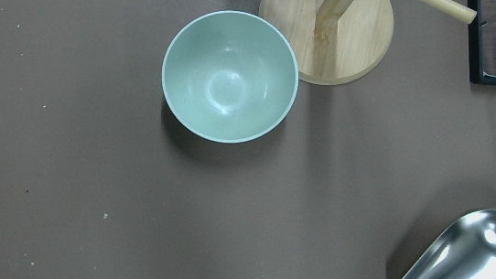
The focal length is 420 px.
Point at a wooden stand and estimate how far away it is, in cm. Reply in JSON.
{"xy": [327, 3], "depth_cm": 42.0}
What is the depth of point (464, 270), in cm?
40.5
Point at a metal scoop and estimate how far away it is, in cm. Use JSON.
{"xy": [455, 275], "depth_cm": 40.5}
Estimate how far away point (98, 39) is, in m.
0.484
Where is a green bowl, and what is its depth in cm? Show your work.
Position in the image: (229, 71)
Opposite edges: (162, 76), (297, 76)
Apparent size = 297 − 162 = 135 px
Actual size ≈ 13.3 cm
Depth = focal length × actual size / apparent size = 420 × 13.3 / 135 = 41.4 cm
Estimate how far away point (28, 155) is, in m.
0.459
